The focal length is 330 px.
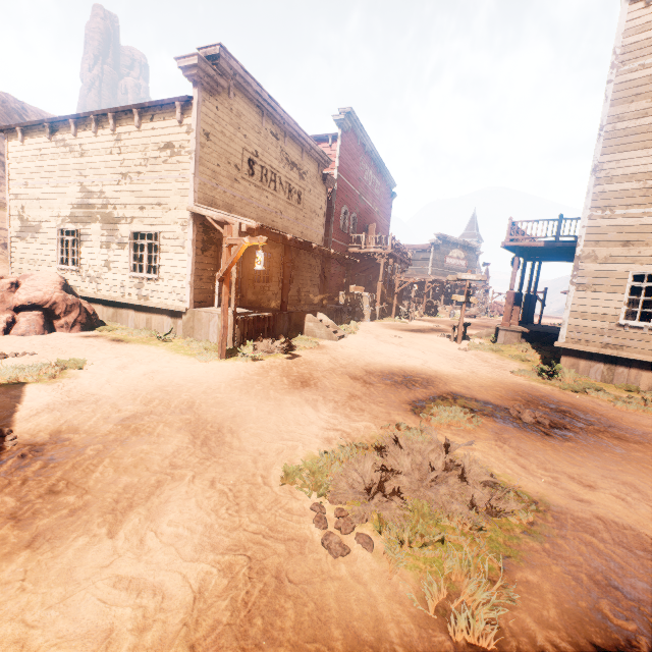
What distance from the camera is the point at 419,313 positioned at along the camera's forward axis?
2858 centimetres

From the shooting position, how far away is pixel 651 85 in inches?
351

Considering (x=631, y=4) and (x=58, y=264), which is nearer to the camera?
(x=631, y=4)

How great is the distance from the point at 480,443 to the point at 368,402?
2062mm

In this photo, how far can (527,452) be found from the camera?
4805 millimetres

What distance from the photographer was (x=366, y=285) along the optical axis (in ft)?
96.3

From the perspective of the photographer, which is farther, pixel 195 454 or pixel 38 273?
pixel 38 273

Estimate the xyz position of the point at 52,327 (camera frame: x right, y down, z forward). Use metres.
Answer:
(-8.31, 0.05, 9.90)

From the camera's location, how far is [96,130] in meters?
11.2

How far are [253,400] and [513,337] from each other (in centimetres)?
1360

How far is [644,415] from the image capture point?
711 cm

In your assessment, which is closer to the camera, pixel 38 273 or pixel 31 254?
pixel 38 273

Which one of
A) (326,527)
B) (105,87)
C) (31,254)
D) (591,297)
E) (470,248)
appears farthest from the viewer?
(105,87)

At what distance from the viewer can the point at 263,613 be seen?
6.83 ft

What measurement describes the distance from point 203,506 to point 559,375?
388 inches

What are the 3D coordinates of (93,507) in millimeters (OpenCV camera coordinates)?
(-2100, 1641, 2941)

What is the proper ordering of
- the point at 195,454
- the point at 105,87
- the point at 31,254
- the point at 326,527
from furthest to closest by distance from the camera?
the point at 105,87
the point at 31,254
the point at 195,454
the point at 326,527

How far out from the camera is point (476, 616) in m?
2.18

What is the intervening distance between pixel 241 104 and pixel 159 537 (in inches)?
507

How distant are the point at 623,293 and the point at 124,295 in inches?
621

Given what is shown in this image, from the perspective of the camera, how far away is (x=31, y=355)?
7.30 meters

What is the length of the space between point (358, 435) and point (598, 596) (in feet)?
9.48

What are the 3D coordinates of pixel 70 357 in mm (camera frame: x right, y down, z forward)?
(-5853, 713, 7477)
